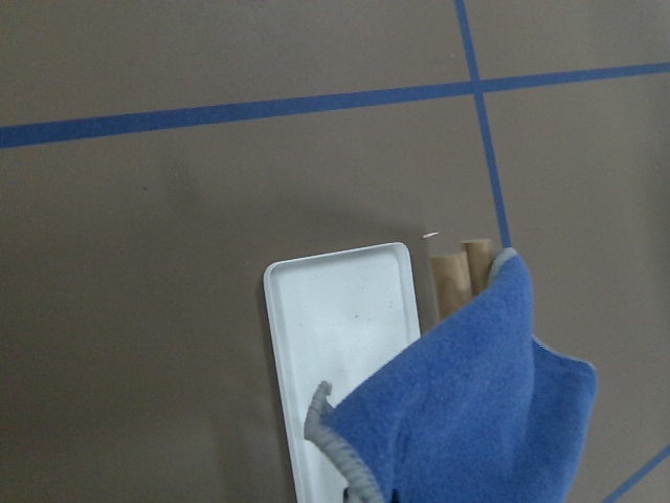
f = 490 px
how much farther is the spot at (359, 333) compared to the spot at (128, 471)
In cm, please. Return JSON. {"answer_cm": 6.5}
Am I right that the spot at (169, 62) is closer to the camera than the spot at (369, 220), or not? Return JSON. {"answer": true}
Assess if the spot at (296, 231) is at a larger distance from the camera than the spot at (556, 97). Return JSON. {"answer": false}
What distance separates the spot at (645, 162) from the camera? In cm, please. Return JSON. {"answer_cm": 47.6}
Give the 3D distance separating the spot at (645, 162) and the spot at (128, 471). In cm, please. Return JSON. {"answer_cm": 51.2}
